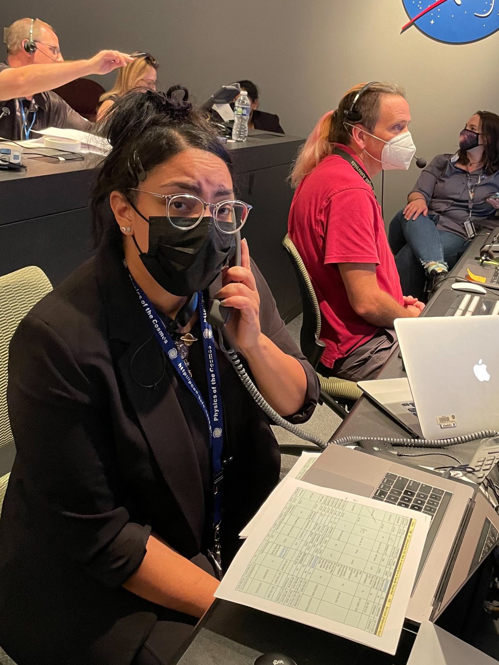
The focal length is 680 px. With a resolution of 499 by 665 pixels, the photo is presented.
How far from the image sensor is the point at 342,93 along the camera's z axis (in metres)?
5.26

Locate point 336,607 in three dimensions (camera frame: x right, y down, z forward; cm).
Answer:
(11, 35, 87)

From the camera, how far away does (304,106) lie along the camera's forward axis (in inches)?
208

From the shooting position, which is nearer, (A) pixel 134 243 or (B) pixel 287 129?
(A) pixel 134 243

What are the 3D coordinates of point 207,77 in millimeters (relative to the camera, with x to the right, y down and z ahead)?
(-333, -2031, 5418)

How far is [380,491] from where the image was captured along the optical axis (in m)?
1.13

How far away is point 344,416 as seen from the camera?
6.86 ft

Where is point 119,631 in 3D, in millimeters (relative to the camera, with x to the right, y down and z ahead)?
(-210, 484, 1124)

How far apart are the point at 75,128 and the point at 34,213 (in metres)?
1.48

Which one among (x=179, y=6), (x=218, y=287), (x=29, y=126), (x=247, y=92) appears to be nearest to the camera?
(x=218, y=287)

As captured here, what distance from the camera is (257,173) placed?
11.8 feet

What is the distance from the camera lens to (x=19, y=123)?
10.0 ft

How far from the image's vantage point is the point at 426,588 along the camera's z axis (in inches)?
36.0

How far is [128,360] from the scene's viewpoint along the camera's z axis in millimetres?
1083

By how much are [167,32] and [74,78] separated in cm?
307

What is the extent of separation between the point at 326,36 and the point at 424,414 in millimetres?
4432

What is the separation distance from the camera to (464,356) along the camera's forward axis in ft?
4.53

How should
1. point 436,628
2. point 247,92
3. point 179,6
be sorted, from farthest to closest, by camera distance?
point 179,6 → point 247,92 → point 436,628

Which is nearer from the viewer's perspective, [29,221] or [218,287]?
[218,287]

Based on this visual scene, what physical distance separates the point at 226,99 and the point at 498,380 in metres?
2.77

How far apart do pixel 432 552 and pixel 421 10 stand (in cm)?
475

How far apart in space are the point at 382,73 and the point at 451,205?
1.45 meters

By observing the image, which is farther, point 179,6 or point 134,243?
point 179,6
